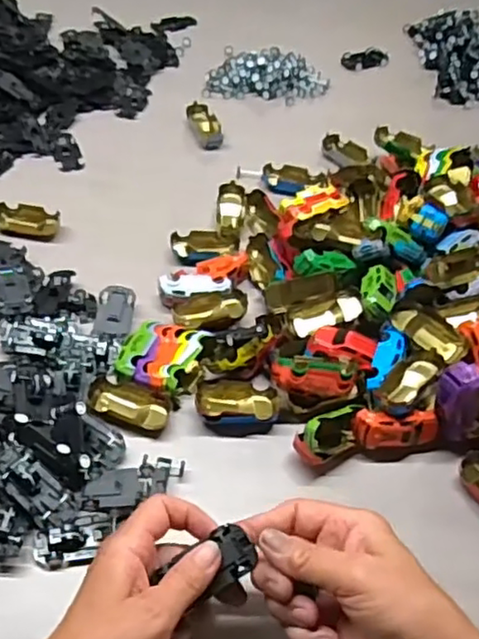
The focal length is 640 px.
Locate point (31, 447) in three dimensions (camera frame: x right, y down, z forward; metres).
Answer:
(-0.145, 0.089, 0.426)

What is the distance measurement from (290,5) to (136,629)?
933mm

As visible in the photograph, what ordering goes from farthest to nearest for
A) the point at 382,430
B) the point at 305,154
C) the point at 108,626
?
the point at 305,154 → the point at 382,430 → the point at 108,626

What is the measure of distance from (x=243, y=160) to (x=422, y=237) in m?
0.221

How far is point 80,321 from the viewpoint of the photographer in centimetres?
53.2

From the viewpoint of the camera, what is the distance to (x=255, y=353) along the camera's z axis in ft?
1.672

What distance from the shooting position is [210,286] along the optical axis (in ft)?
1.827

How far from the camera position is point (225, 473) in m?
0.469

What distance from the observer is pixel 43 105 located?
2.409 ft

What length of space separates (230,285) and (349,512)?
0.256 metres

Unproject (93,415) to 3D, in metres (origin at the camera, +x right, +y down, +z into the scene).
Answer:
(-0.110, 0.072, 0.469)

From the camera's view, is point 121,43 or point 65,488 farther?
point 121,43

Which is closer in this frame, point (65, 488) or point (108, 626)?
point (108, 626)

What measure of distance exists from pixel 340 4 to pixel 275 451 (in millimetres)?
778

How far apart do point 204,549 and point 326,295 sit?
0.282 metres

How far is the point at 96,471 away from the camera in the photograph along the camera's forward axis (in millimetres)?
439

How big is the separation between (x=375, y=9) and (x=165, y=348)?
73.5 cm

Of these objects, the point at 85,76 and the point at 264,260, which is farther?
the point at 85,76

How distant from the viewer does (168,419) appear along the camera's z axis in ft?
1.584

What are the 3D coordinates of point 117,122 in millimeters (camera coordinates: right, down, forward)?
(-141, -223, 753)

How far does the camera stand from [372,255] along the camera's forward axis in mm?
587

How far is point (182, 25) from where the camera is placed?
918mm

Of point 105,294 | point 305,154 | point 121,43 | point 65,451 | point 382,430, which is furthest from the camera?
point 121,43
